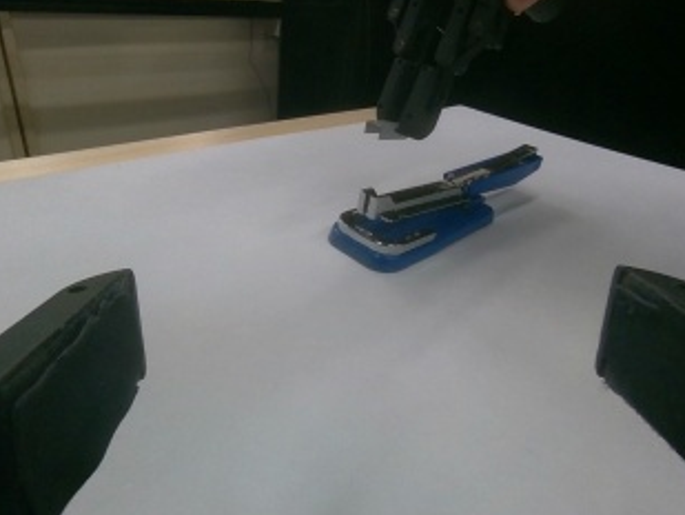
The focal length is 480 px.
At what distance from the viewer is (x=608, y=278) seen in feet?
1.06

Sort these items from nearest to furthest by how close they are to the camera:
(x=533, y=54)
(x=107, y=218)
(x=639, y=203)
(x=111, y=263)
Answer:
(x=111, y=263) → (x=107, y=218) → (x=639, y=203) → (x=533, y=54)

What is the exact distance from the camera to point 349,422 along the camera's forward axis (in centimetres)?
19.6

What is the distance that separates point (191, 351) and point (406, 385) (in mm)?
100

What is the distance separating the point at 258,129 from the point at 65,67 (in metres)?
1.17

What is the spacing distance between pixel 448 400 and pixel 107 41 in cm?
155.7

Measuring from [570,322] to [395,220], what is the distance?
115 mm

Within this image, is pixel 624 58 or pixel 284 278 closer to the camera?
pixel 284 278

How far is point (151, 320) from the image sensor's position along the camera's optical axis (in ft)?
0.77

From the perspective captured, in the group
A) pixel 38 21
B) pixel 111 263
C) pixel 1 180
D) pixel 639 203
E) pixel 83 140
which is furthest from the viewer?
pixel 83 140

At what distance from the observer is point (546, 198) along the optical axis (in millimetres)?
435

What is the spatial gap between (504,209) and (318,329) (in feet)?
0.75

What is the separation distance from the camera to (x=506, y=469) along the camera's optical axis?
0.19 meters

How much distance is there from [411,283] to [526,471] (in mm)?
126

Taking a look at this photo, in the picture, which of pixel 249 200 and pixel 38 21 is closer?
pixel 249 200

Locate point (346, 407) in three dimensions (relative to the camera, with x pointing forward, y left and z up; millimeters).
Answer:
(203, -2, -63)

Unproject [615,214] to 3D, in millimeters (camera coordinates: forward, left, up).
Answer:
(422, -234, 37)

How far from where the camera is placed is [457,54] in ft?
0.89

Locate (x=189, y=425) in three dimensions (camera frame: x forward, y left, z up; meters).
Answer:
(0.186, 0.060, -0.066)

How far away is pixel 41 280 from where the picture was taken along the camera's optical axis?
250 mm

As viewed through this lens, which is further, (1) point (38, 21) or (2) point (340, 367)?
(1) point (38, 21)

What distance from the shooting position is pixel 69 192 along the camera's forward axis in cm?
33.3

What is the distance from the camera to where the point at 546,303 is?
28.9cm
